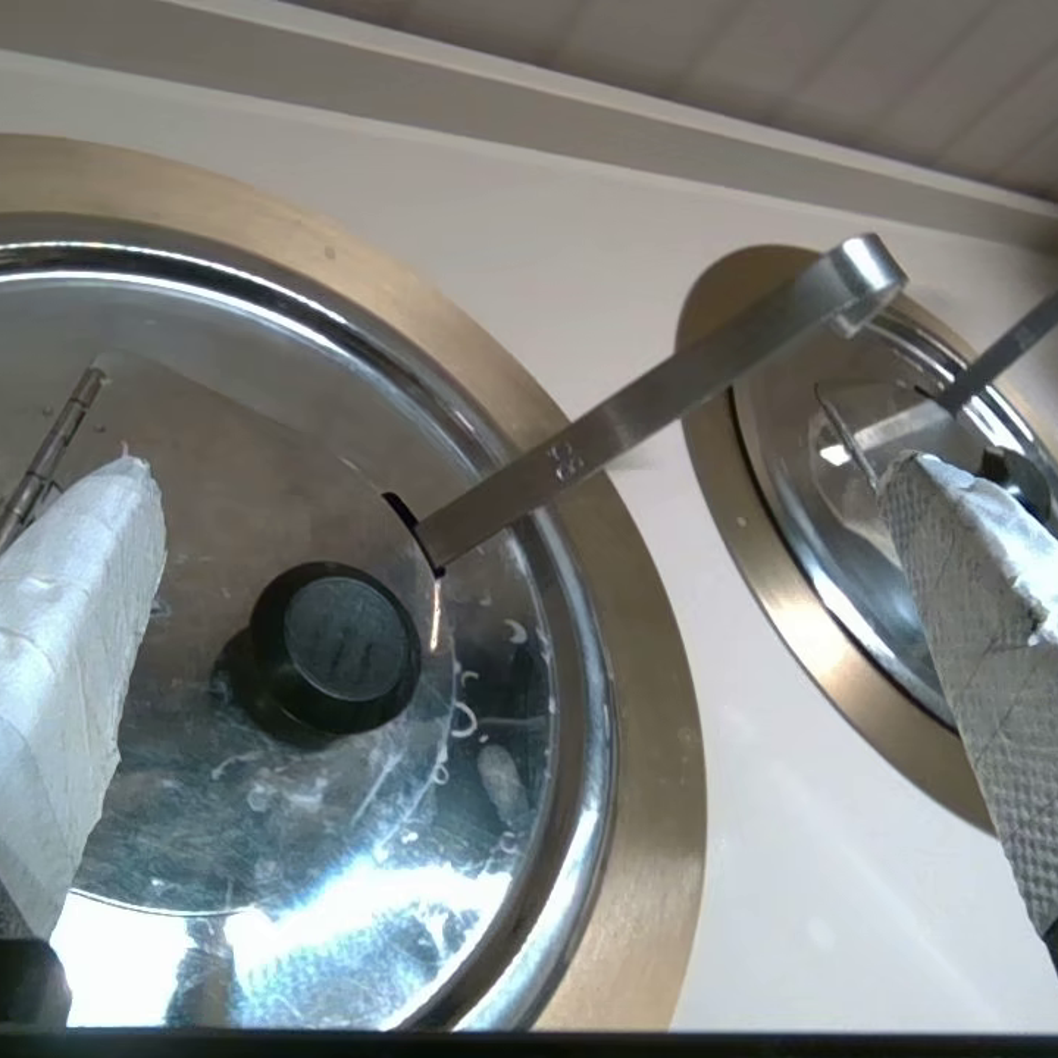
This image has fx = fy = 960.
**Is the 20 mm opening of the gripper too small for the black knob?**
yes

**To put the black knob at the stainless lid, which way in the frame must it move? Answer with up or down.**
down

